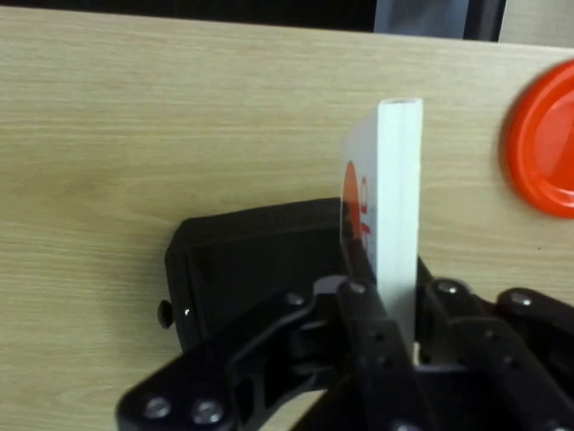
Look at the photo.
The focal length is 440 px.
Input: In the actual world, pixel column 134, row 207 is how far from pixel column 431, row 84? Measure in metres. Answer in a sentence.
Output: Measured point to point, pixel column 134, row 207 and pixel column 431, row 84 are 0.264 meters apart.
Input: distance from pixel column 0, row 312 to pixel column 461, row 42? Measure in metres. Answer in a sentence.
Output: The distance separating pixel column 0, row 312 and pixel column 461, row 42 is roughly 0.453 meters.
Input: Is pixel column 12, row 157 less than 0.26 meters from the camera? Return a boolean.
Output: false
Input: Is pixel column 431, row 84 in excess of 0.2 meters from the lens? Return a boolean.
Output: true
